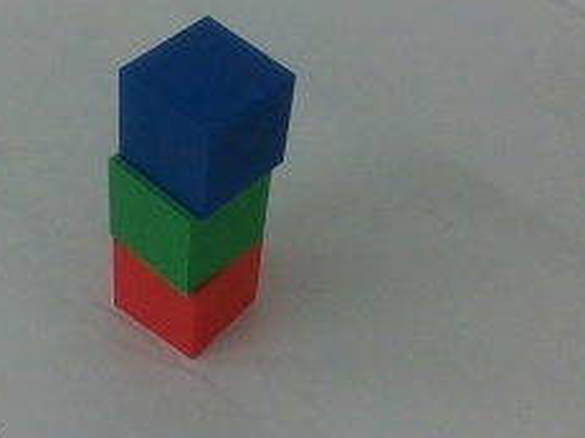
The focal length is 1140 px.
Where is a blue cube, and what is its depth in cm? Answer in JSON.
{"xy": [206, 92], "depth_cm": 43.6}
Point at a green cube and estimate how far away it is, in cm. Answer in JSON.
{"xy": [191, 246], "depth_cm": 47.9}
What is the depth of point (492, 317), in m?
0.57
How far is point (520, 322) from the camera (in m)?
0.57
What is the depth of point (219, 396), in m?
0.53
